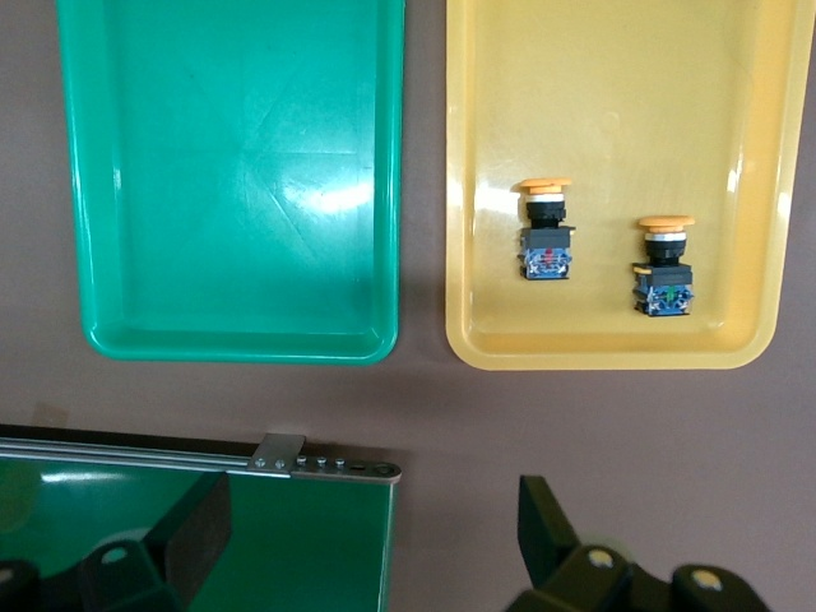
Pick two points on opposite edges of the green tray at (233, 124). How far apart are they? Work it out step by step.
Actual size ~ 24.9 cm
Edges: (73, 182), (398, 182)
Size in pixels = 398 - 73 = 325 px
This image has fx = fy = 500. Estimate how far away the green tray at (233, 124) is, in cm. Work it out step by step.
Depth = focal length * actual size / size in pixels = 500 * 24.9 / 325 = 38.3 cm
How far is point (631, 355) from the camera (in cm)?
39.8
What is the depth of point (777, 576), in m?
0.454
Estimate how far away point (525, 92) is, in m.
0.387
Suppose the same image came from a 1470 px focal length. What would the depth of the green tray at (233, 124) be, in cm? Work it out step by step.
Depth = focal length * actual size / size in pixels = 1470 * 24.9 / 325 = 112.6 cm
